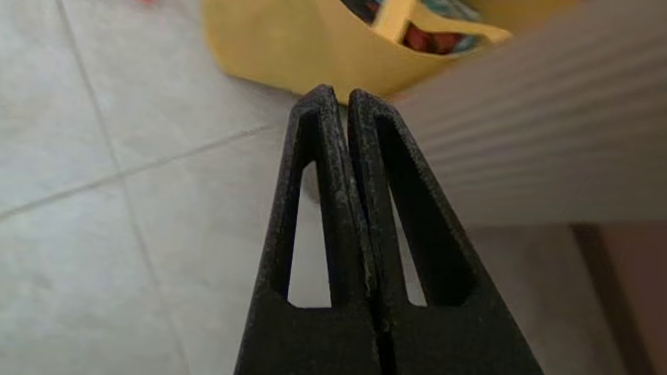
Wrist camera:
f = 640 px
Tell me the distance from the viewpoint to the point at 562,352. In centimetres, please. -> Its depth is about 88.9 centimetres.
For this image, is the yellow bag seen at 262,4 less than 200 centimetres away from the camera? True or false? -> true
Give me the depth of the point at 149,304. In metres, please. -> Estimated at 0.740 metres.
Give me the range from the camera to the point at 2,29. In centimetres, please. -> 69.4 centimetres, roughly.
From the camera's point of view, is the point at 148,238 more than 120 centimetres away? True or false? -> false
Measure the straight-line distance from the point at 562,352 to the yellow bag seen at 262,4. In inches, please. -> Around 23.8 inches.
